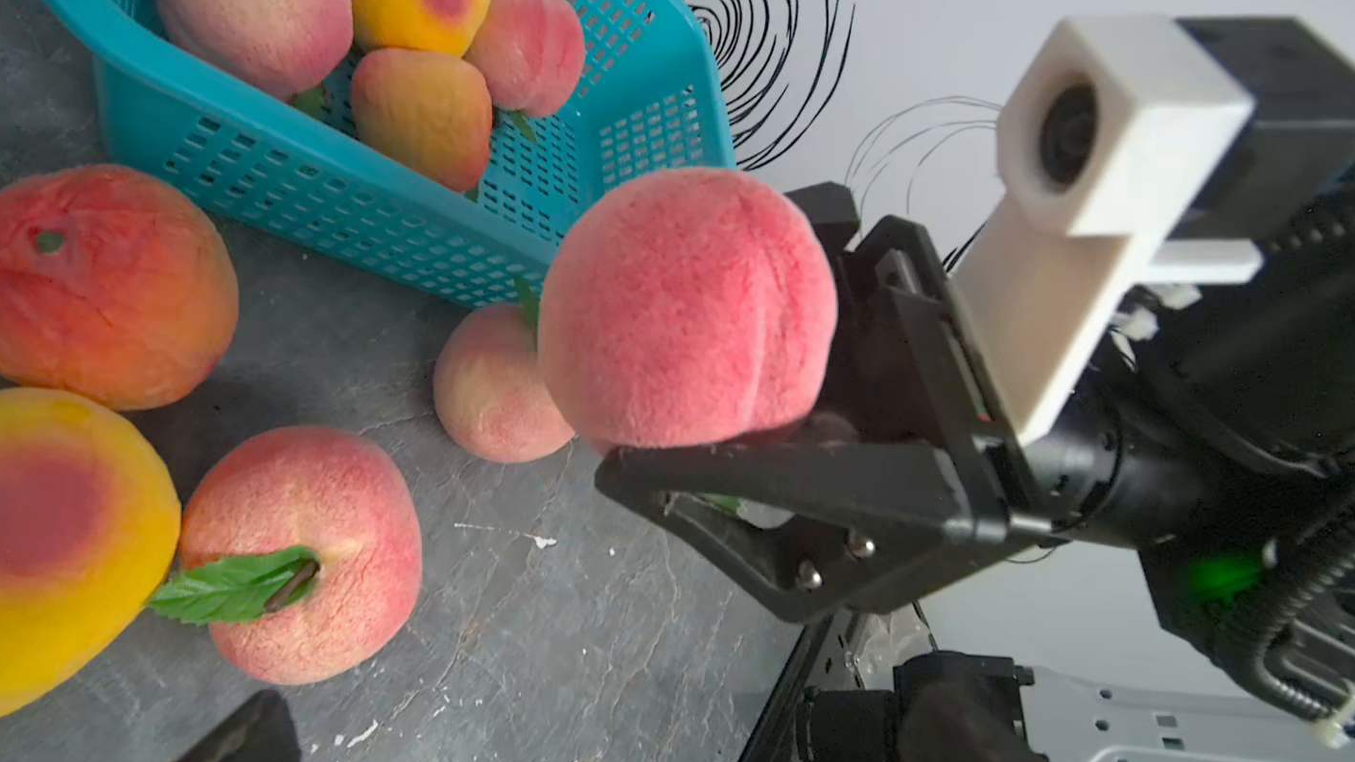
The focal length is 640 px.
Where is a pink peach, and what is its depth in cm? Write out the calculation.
Position in the image: (691, 286)
Endpoints: (541, 310), (836, 305)
Size in the image = sqrt((836 - 541)**2 + (310 - 305)**2) = 295 px
Physical size ~ 6.6 cm
Depth = focal length * physical size / size in the image = 640 * 6.6 / 295 = 14.3 cm
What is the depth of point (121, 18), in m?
0.163
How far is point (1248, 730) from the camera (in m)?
0.336
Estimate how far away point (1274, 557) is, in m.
0.195
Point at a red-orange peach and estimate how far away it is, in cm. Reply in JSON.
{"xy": [90, 278], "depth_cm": 17.8}
